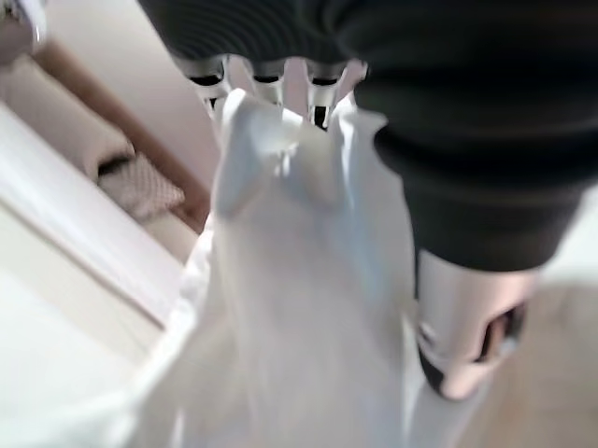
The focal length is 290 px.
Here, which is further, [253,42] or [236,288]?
[236,288]

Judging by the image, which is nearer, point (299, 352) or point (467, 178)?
point (467, 178)

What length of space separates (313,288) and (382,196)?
0.153 ft

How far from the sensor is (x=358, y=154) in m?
0.12

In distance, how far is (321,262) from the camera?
109 mm

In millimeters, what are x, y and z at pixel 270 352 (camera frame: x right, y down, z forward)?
(-14, 44, 114)

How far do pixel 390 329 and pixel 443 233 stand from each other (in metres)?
0.09

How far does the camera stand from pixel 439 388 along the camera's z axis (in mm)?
150

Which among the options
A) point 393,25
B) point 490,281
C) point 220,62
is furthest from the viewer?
point 220,62

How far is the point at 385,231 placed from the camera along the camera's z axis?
0.393 feet

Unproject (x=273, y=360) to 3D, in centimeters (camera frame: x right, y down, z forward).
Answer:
(-1.3, 4.8, 11.6)

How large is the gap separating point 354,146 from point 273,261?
0.06 m

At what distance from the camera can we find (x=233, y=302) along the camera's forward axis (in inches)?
4.54

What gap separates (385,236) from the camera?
12.0 cm

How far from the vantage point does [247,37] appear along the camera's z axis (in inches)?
2.53

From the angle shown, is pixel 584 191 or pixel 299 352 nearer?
pixel 584 191

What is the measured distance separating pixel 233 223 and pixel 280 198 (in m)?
0.02

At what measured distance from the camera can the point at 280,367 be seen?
11.7 cm

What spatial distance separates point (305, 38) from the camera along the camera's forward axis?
0.06 meters

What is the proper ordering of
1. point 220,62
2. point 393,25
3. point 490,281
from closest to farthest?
point 393,25 < point 490,281 < point 220,62

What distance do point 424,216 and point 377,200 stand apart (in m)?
0.04

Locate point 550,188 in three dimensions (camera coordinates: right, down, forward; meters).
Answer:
(0.044, -0.009, 0.052)
